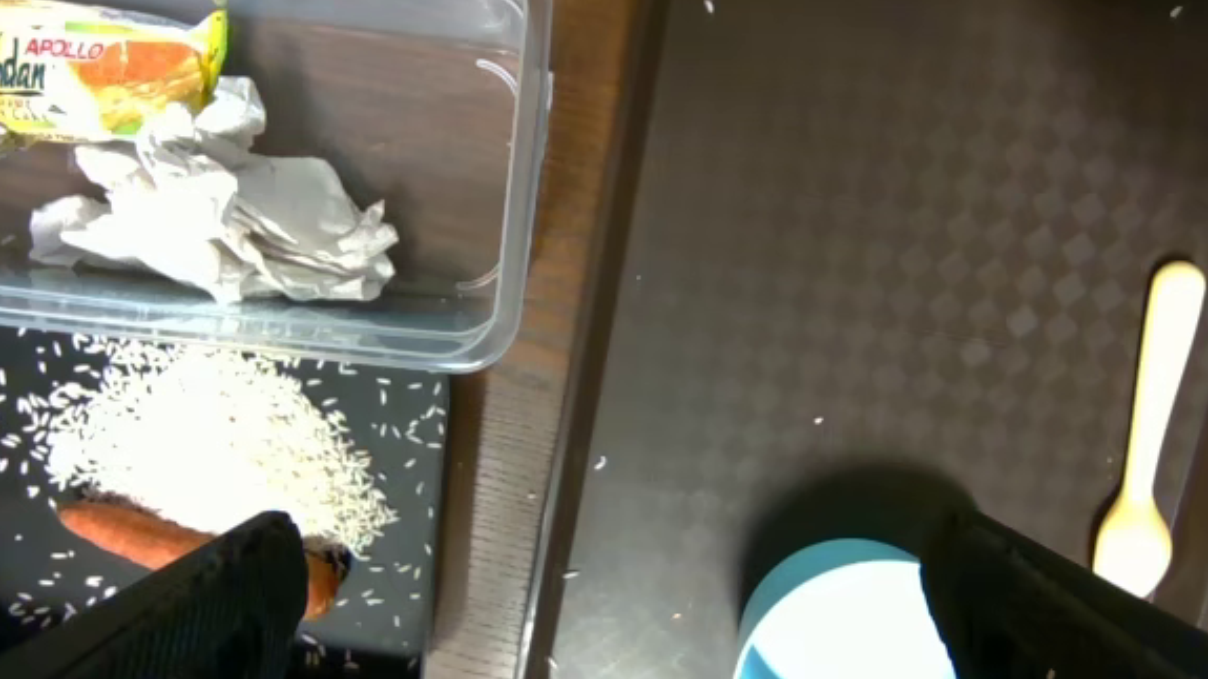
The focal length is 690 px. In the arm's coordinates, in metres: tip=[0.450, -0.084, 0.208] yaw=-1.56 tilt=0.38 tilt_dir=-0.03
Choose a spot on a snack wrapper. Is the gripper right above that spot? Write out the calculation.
Snack wrapper: at (68, 70)
Spot straight below the gripper: (599, 342)
Offset right in the image ≈ -0.219 m
Offset up in the image ≈ 0.113 m
Image right, in the arm's axes = (cos(yaw), sin(yaw)) = (cos(-1.56), sin(-1.56)) = (0.011, -1.000)
Image up, in the arm's axes = (-sin(yaw), cos(yaw)) = (1.000, 0.011)
Move = offset right × image right + offset up × image up = -0.219 × (0.011, -1.000) + 0.113 × (1.000, 0.011) = (0.111, 0.220) m
Goal = tip + move = (0.450, -0.084) + (0.111, 0.220) = (0.561, 0.136) m
Length of the move = √(0.111² + 0.220²) = 0.246 m
Lined up (within 0.02 m)? 0.246 ≥ 0.02, so no
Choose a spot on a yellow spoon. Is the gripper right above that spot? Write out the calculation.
Yellow spoon: at (1133, 553)
Spot straight below the gripper: (599, 342)
Offset right in the image ≈ 0.244 m
Offset up in the image ≈ -0.095 m
Image right, in the arm's axes = (cos(yaw), sin(yaw)) = (cos(-1.56), sin(-1.56)) = (0.011, -1.000)
Image up, in the arm's axes = (-sin(yaw), cos(yaw)) = (1.000, 0.011)
Move = offset right × image right + offset up × image up = 0.244 × (0.011, -1.000) + (-0.095) × (1.000, 0.011) = (-0.092, -0.245) m
Goal = tip + move = (0.450, -0.084) + (-0.092, -0.245) = (0.358, -0.329) m
Length of the move = √((-0.092)² + (-0.245)²) = 0.262 m
Lined up (within 0.02 m)? 0.262 ≥ 0.02, so no
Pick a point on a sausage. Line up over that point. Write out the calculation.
Sausage: at (129, 532)
Spot straight below the gripper: (599, 342)
Offset right in the image ≈ -0.214 m
Offset up in the image ≈ -0.089 m
Image right, in the arm's axes = (cos(yaw), sin(yaw)) = (cos(-1.56), sin(-1.56)) = (0.011, -1.000)
Image up, in the arm's axes = (-sin(yaw), cos(yaw)) = (1.000, 0.011)
Move = offset right × image right + offset up × image up = -0.214 × (0.011, -1.000) + (-0.089) × (1.000, 0.011) = (-0.091, 0.213) m
Goal = tip + move = (0.450, -0.084) + (-0.091, 0.213) = (0.359, 0.129) m
Length of the move = √((-0.091)² + 0.213²) = 0.232 m
Lined up before the move (within 0.02 m)? 0.232 ≥ 0.02, so no
